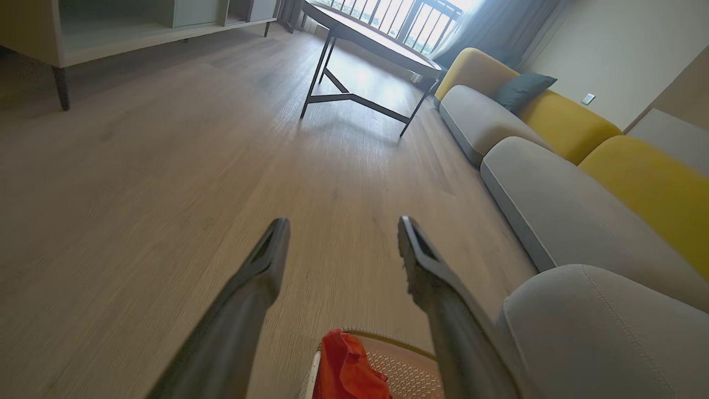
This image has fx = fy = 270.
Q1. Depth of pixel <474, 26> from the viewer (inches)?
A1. Approx. 117.7 inches

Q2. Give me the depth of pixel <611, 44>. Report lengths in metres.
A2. Approx. 2.059 metres

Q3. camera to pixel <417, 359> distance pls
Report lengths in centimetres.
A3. Approx. 48.7 centimetres

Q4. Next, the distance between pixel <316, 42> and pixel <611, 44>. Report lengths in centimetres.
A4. Approx. 264.8 centimetres

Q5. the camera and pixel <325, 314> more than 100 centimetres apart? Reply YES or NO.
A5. NO

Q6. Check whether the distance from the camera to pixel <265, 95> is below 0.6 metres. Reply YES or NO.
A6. NO

